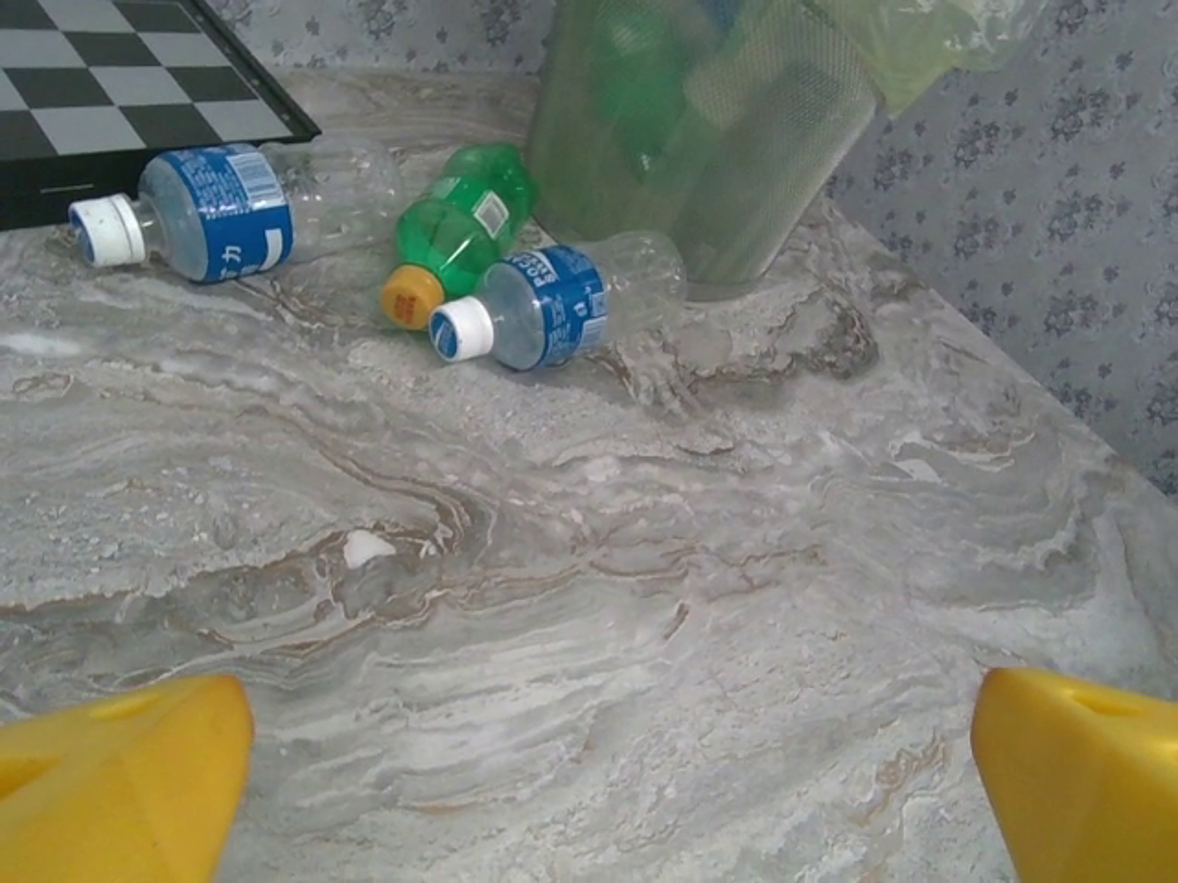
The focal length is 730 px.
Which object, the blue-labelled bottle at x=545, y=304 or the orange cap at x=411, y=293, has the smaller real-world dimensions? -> orange cap
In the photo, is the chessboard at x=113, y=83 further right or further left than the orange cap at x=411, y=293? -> left
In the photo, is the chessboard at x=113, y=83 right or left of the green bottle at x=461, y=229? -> left
